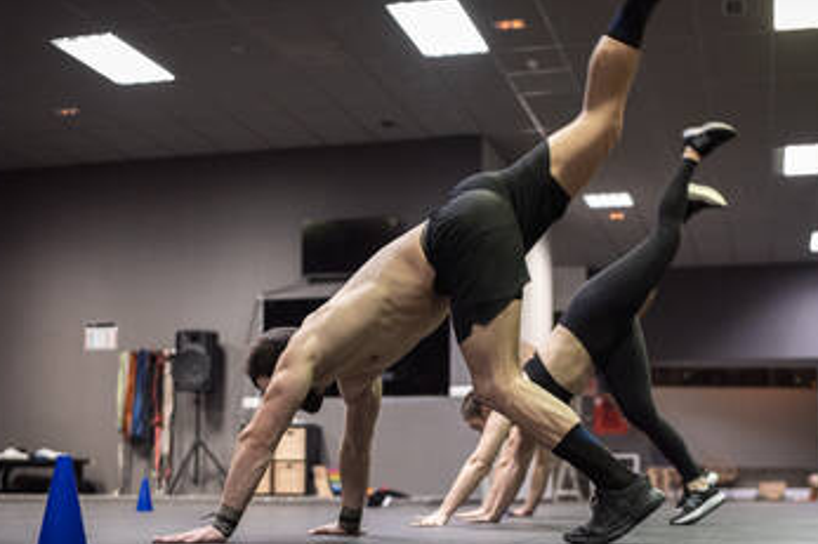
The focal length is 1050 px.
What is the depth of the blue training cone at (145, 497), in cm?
581.2
